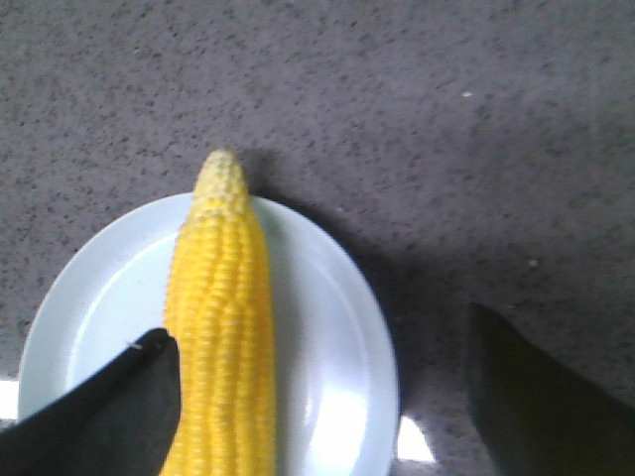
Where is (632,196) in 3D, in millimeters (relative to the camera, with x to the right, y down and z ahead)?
(135, -13, 209)

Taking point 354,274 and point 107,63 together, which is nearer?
point 354,274

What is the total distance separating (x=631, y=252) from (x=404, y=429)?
122 millimetres

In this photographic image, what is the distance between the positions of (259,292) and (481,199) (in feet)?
0.356

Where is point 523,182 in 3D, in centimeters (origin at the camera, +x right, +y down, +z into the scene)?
(9.3, -2.0, 22.0)

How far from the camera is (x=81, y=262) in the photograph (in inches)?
9.60

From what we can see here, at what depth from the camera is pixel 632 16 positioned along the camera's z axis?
0.221m

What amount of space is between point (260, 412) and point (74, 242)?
0.148 meters

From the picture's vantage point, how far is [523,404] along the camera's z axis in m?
0.088

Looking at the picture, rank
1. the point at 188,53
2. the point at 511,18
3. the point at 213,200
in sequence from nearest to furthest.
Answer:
the point at 213,200, the point at 511,18, the point at 188,53

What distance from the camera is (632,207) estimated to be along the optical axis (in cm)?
20.8

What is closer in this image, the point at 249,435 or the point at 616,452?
the point at 616,452

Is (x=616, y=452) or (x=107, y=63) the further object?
(x=107, y=63)

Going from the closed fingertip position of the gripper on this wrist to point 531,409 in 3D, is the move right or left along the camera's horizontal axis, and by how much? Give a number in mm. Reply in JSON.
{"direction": "right", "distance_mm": 35}

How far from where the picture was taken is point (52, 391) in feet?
0.801

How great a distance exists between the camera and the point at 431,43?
240 mm

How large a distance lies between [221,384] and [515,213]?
14.4 cm

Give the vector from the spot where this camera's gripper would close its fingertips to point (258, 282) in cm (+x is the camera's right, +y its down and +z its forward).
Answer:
(-2.6, -0.9, 8.3)

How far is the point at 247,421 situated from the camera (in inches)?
7.30

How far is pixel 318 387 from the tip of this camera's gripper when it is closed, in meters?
0.114

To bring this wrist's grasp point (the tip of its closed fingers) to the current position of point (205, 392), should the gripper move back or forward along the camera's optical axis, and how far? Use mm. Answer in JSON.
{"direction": "forward", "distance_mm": 64}

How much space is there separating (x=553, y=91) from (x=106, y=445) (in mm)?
224

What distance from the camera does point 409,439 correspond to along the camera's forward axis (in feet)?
0.703

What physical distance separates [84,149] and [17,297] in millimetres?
89

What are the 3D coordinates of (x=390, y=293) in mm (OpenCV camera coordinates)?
(35, 31, 226)

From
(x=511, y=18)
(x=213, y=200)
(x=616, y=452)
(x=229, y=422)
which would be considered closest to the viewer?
(x=616, y=452)

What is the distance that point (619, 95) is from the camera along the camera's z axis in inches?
8.53
